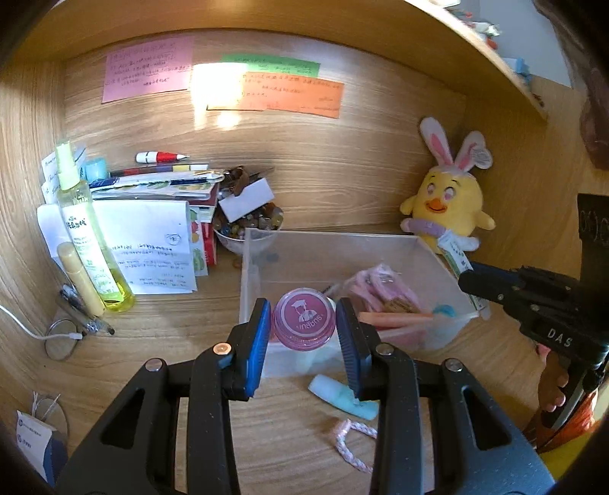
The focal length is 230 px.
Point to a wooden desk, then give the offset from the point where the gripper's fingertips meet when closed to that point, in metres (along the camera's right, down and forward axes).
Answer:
[160,339], offset (-0.163, 0.069, 0.082)

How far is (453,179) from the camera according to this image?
35.9 centimetres

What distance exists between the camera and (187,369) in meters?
0.07

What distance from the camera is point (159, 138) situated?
0.27 metres

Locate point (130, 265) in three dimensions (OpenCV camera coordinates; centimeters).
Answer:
(-21.2, 2.2, 22.6)

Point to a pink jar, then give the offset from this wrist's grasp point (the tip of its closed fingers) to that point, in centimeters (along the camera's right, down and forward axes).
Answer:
(305, 318), offset (0.0, 0.0, -1.8)

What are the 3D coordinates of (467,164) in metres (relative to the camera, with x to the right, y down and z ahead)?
(0.327, -0.166, 0.364)

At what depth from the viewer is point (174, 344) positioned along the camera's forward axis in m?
0.21

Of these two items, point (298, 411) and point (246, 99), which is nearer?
point (298, 411)

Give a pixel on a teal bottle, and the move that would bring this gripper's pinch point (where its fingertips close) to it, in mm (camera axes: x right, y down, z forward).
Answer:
(343, 396), offset (36, 105, 54)

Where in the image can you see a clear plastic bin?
[438, 266]

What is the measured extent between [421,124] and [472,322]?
14.67 inches

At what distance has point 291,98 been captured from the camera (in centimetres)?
30.0

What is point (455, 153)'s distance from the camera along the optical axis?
409 millimetres

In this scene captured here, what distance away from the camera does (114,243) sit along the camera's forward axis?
19.7 centimetres

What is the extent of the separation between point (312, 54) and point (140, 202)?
30.9cm

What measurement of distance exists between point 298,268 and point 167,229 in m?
0.18

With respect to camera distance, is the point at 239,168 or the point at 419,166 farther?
the point at 419,166

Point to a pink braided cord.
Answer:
(354, 438)

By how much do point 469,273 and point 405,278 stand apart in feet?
0.70

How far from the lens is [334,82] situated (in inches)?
11.80

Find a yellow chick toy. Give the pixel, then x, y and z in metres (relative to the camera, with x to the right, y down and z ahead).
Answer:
[445,201], at (0.258, -0.083, 0.366)
